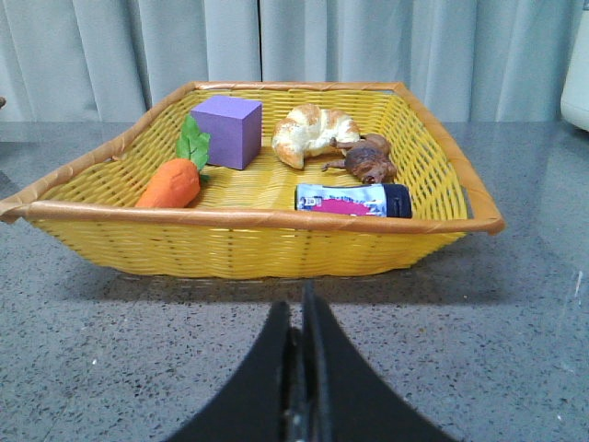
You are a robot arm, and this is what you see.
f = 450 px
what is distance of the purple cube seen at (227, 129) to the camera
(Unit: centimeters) I'd say 47.6 centimeters.
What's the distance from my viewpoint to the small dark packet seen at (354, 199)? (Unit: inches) About 12.1 inches from the camera.
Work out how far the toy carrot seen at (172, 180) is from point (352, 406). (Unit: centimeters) Straight line: 33.7 centimeters.
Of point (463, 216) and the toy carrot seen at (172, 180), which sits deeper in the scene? My answer is the toy carrot seen at (172, 180).
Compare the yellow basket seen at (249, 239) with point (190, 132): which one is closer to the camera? The yellow basket seen at (249, 239).
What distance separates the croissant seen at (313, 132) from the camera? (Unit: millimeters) 497 millimeters or so.
